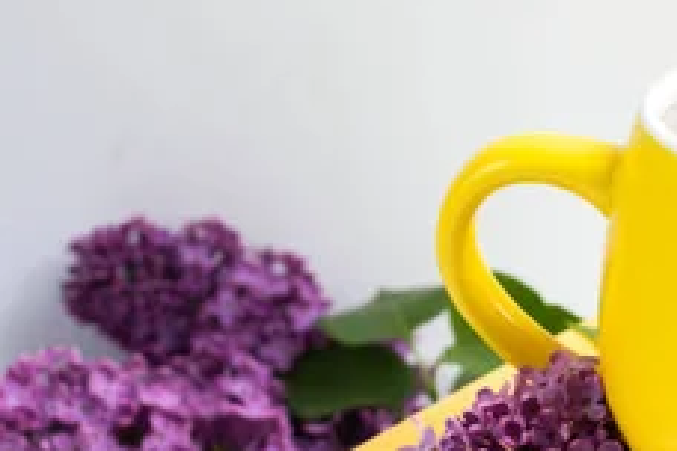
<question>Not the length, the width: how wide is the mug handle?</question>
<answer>3.3 centimetres</answer>
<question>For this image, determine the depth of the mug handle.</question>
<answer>73.9 centimetres</answer>
